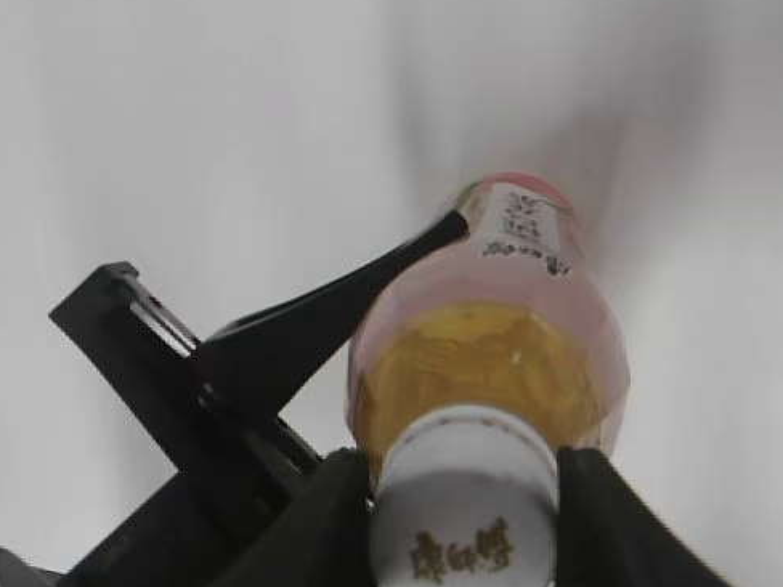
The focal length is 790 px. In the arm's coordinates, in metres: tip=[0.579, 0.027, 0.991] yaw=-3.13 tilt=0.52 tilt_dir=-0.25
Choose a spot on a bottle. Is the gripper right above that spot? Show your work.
Bottle: at (486, 344)
Spot straight below the gripper: (466, 510)
Gap right in the image ≈ -0.007 m, ignoring height (the point only appears right of the landing spot because of the viewpoint)
Gap up in the image ≈ 0.020 m
Image right, in the arm's axes = (cos(yaw), sin(yaw)) = (cos(-3.13), sin(-3.13)) = (-1.000, -0.012)
Image up, in the arm's axes = (-sin(yaw), cos(yaw)) = (0.012, -1.000)
Move = gap right × image right + gap up × image up = -0.007 × (-1.000, -0.012) + 0.020 × (0.012, -1.000) = (0.007, -0.020) m
Goal = tip + move = (0.579, 0.027) + (0.007, -0.020) = (0.586, 0.007) m
Length of the move = √(0.007² + (-0.020)²) = 0.021 m
Lined up (within 0.02 m)? 0.021 ≥ 0.02, so no
